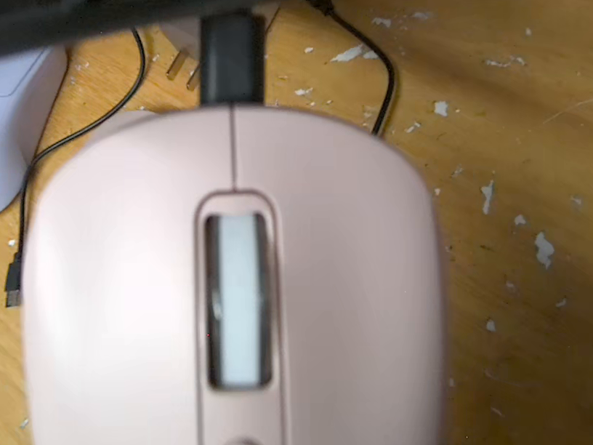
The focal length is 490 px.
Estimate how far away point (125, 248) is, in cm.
6.2
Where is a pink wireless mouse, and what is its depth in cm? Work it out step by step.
Pixel: (234, 296)
Opposite edges: (25, 352), (444, 352)
Size in pixels = 444 - 25 = 419 px
True size ≈ 5.5 cm
Distance = focal length × true size / size in pixels = 490 × 5.5 / 419 = 6.4 cm
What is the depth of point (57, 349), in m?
0.062
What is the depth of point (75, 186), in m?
0.065
